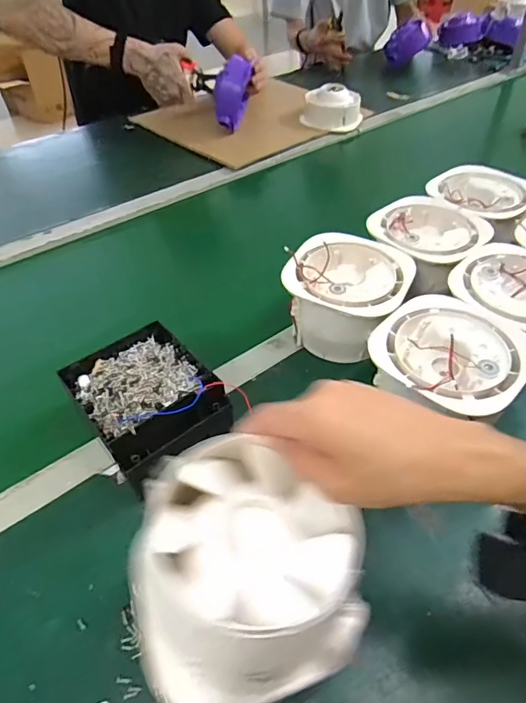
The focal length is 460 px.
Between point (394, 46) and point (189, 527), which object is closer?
point (189, 527)

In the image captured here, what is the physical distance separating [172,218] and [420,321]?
83.6cm

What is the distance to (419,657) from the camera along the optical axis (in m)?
0.346

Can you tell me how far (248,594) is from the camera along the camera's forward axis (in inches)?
9.29

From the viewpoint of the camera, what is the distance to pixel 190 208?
45.14 inches

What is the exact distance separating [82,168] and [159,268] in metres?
0.278

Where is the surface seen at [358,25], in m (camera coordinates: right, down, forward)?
(0.365, -1.235, 1.720)

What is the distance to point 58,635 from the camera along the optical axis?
361 mm

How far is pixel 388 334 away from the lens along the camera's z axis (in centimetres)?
45.6

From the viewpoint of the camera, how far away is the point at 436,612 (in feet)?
1.206

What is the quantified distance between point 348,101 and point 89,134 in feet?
2.004

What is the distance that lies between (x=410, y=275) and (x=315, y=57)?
4.291 feet

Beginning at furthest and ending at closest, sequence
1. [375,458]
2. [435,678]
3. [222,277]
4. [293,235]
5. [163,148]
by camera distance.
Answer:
[293,235] → [222,277] → [163,148] → [435,678] → [375,458]

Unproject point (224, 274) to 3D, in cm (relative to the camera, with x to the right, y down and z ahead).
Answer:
(-10.2, -20.8, 123.6)

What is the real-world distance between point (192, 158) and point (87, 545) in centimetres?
83.8

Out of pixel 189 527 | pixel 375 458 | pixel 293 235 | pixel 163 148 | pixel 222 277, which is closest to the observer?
pixel 375 458

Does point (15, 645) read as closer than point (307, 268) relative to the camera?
Yes

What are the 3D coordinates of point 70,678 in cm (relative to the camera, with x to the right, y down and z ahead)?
(-14.2, 24.1, 34.2)

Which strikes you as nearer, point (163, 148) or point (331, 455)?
point (331, 455)

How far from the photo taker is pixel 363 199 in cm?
183.3

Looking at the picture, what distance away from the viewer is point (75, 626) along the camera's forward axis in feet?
1.195

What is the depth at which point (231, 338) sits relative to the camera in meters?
1.273

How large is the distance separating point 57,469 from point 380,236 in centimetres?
46.2
